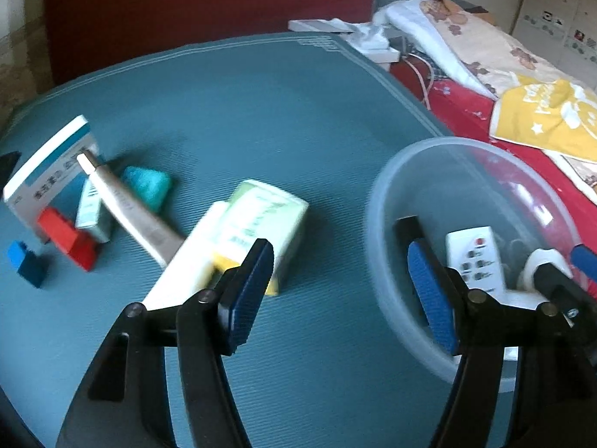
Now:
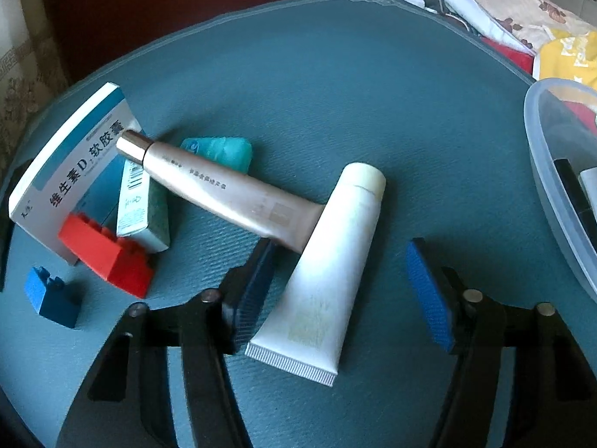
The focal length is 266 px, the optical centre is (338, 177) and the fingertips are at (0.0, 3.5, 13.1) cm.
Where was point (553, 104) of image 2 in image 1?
[441, 162]
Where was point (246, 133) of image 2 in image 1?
[171, 167]
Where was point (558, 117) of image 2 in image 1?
[443, 173]
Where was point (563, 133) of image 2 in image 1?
[445, 188]
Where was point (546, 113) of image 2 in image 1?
[422, 170]
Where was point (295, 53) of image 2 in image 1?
[231, 99]
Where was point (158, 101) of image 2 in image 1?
[114, 130]
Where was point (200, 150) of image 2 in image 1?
[135, 178]
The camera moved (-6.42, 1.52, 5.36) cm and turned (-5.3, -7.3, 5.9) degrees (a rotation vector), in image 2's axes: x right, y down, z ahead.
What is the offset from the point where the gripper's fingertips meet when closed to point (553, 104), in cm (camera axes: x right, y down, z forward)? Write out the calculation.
Match in image 1: (441, 162)
Lens distortion: too large to triangulate
Depth ~ 16.5 cm
Right of the camera ~ 18.3 cm
Down from the camera ~ -6.2 cm
Offset = (right, down, depth) - fingertips = (18.3, -6.2, 16.5) - (0.0, 3.5, 13.1) = (18.3, -9.7, 3.4) cm
If I closed now, would that point be between the fingertips? no
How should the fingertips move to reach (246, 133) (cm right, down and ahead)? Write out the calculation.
Match in image 1: (171, 167)
Lens distortion: too large to triangulate
Depth ~ 17.5 cm
Right of the camera ~ -6.4 cm
Down from the camera ~ -3.0 cm
Offset = (right, down, depth) - fingertips = (-6.4, -3.0, 17.5) - (0.0, 3.5, 13.1) = (-6.4, -6.5, 4.4) cm
If I closed now, would that point be between the fingertips? no
